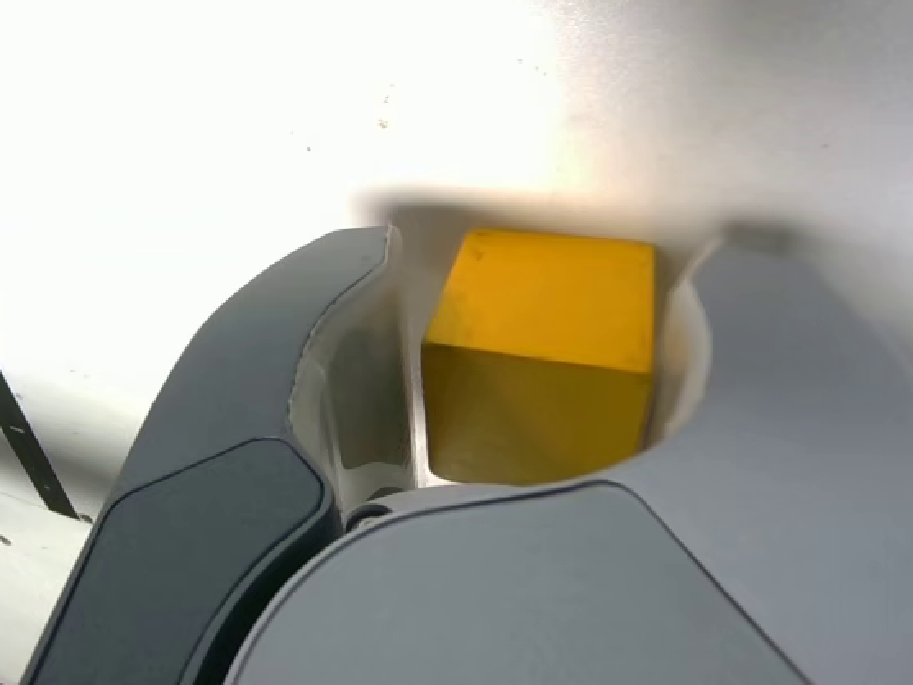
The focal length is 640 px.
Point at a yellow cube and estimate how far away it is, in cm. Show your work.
Location: (538, 341)
Opposite edges: (423, 352), (651, 366)
Span in pixels = √((651 − 423)² + (366 − 352)²) = 228 px
Actual span ≈ 3.8 cm
Depth = focal length × actual span / span in pixels = 640 × 3.8 / 228 = 10.7 cm
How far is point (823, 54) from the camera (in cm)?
10.4
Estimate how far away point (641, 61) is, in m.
0.113
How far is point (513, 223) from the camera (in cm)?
14.1
